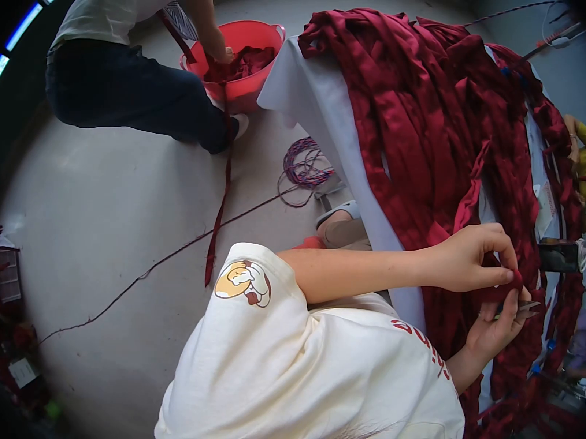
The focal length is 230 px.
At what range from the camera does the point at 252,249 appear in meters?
0.210

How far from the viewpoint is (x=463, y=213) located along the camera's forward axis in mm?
263

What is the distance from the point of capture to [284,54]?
36.6 centimetres

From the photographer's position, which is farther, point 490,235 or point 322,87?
point 322,87

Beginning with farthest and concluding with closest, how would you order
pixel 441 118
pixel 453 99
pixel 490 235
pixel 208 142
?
pixel 208 142
pixel 453 99
pixel 441 118
pixel 490 235

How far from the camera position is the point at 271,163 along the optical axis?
42.86 inches

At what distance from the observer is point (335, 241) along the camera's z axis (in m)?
0.805

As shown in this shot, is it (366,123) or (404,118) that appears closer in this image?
(404,118)

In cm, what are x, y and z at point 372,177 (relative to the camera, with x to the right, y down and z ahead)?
(12.2, -6.5, 32.7)

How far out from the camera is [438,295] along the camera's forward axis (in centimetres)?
30.7

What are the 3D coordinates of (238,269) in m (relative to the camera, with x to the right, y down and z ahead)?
(-0.048, 0.043, 0.189)

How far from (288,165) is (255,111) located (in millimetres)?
345

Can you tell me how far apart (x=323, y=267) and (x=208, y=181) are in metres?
0.965

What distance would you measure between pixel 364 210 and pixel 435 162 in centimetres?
13.5

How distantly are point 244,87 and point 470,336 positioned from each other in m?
1.076

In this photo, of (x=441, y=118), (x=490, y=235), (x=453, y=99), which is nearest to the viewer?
(x=490, y=235)

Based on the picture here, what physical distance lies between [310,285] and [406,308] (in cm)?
20.2

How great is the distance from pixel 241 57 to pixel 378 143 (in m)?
0.951

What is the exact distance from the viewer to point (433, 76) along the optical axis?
278mm

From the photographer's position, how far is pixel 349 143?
0.329 m

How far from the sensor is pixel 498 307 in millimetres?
180

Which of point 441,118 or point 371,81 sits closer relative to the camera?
point 441,118

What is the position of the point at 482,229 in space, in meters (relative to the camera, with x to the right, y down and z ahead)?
(0.196, 0.009, 0.173)
